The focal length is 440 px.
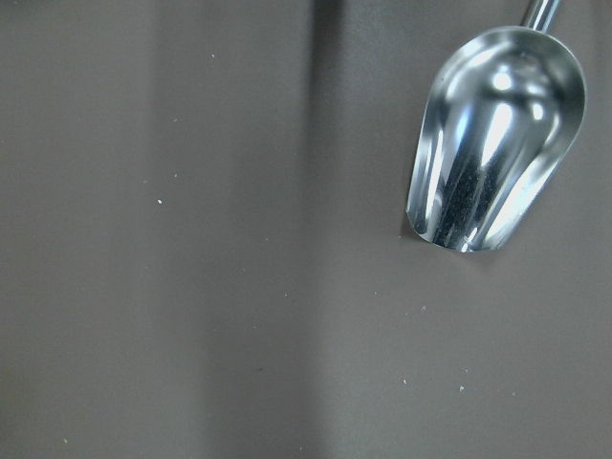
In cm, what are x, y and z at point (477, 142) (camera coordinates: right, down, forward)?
(11.6, -5.9, 30.1)

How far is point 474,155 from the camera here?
30.2 cm

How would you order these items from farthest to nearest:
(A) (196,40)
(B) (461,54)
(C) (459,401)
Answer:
(A) (196,40), (C) (459,401), (B) (461,54)

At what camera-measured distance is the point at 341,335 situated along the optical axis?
1.070 ft

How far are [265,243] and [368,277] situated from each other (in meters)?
0.081

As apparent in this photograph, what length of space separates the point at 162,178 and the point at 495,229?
24.6cm

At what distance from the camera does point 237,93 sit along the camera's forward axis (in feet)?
1.103

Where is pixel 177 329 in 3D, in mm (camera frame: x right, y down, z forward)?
(-98, 77, 334)

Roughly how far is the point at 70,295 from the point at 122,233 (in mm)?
63

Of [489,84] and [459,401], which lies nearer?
[489,84]

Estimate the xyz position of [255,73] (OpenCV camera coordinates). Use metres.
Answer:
(-0.039, -0.118, 0.336)

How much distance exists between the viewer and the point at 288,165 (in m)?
0.332

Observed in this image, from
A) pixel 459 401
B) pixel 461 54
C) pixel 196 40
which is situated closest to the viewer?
pixel 461 54

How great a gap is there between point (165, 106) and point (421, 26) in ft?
0.662

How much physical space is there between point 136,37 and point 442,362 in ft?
1.108

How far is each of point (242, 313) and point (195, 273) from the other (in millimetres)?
47

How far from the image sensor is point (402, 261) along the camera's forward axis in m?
0.325

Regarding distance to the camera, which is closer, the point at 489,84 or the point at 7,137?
the point at 489,84

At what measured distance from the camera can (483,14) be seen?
32.5 centimetres

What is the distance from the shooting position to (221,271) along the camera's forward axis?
1.094 feet

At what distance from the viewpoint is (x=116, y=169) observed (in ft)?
1.119

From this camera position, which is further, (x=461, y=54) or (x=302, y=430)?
(x=302, y=430)

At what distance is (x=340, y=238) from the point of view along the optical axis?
0.328 m
